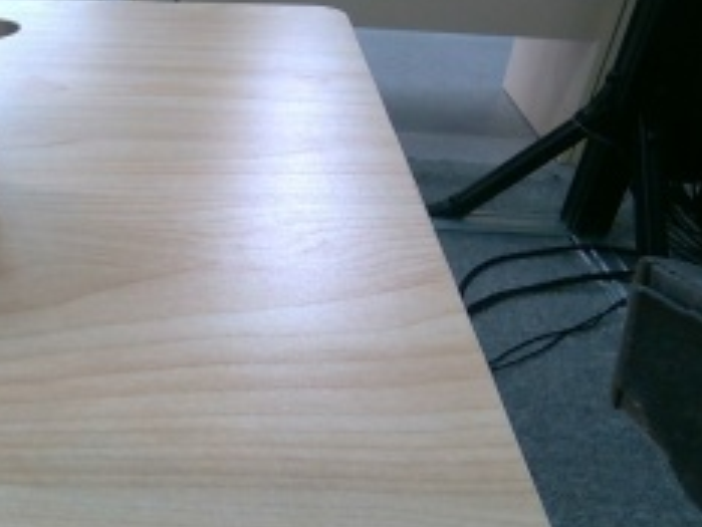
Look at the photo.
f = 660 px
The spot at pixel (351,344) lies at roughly 8 in from the camera.
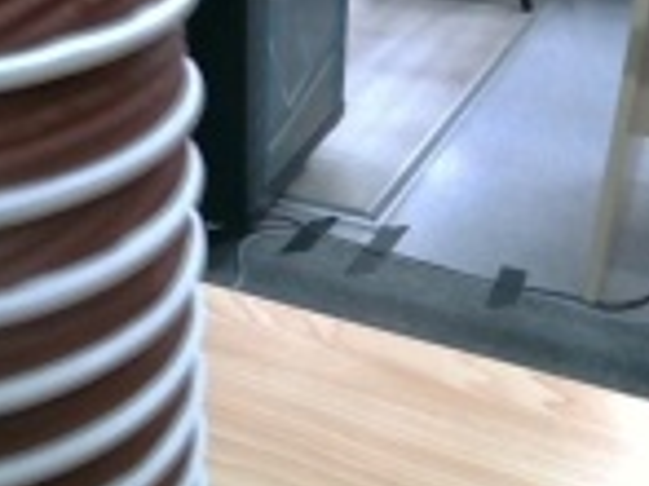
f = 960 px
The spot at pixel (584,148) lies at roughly 96 in from the camera.
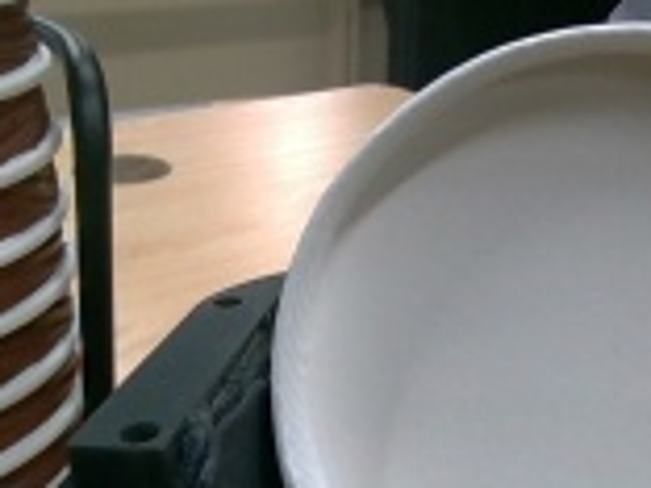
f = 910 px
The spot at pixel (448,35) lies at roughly 66 in from the camera.
